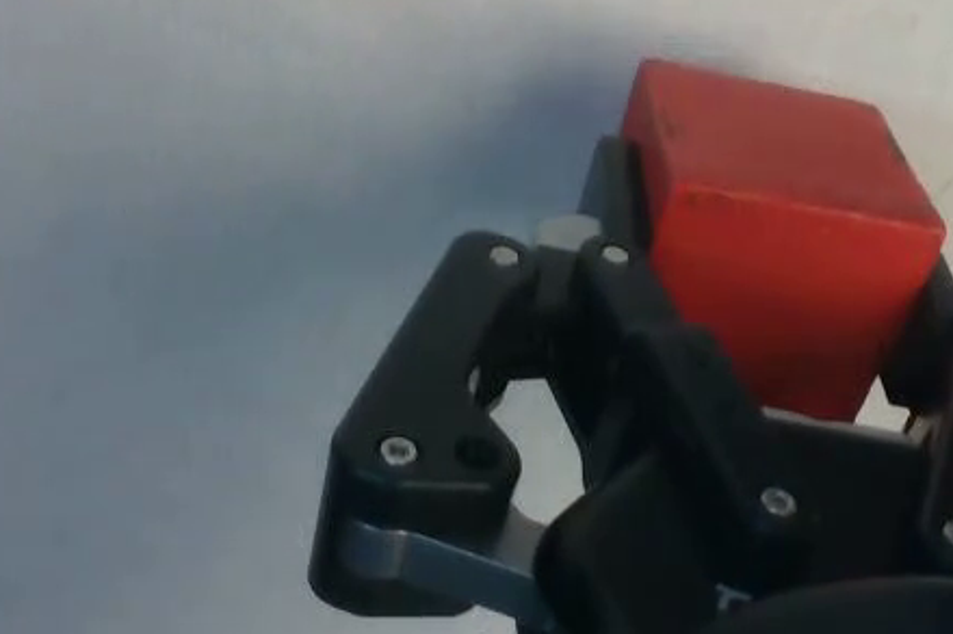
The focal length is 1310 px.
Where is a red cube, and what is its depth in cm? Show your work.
Location: (780, 232)
Edges: (647, 219), (927, 278)
Span in the image = √((927 - 647)² + (278 - 219)²) = 286 px
Actual span ≈ 4.6 cm
Depth = focal length × actual span / span in the image = 1310 × 4.6 / 286 = 21.1 cm
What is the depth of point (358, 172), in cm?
30.3
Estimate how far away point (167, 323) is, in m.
0.324
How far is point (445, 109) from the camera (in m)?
0.295
